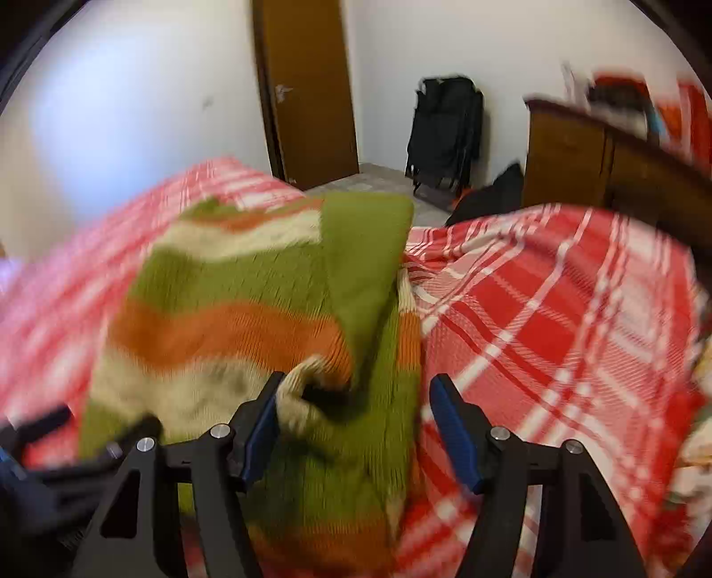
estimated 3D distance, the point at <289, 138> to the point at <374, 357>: 2360 mm
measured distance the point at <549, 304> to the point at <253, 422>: 181 mm
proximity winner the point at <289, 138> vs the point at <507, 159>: the point at <507, 159>
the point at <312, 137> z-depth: 2032 mm
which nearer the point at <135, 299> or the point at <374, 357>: the point at <374, 357>
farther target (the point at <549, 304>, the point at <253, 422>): the point at <549, 304>
